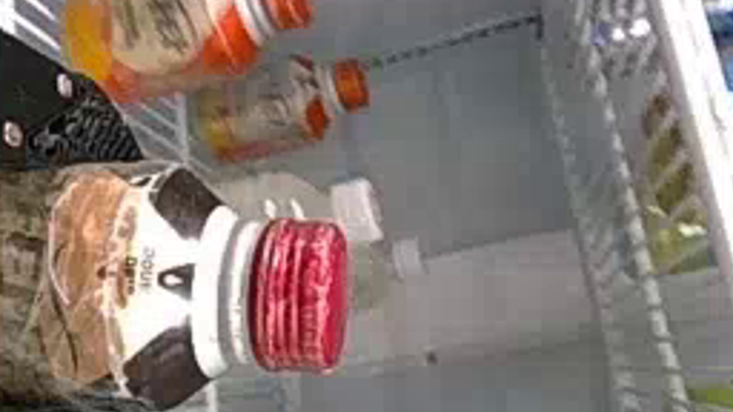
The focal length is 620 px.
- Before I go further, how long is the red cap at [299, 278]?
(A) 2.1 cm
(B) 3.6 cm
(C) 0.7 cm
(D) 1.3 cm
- B
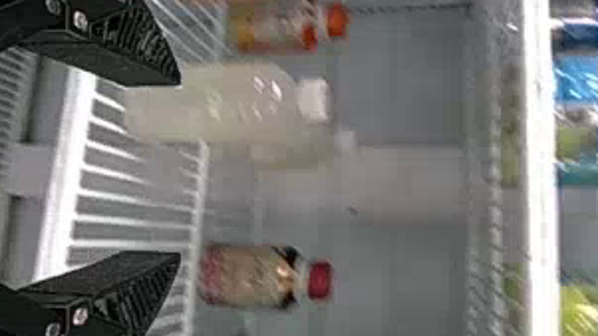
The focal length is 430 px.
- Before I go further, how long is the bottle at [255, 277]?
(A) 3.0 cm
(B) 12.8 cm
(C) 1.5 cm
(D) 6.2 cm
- B
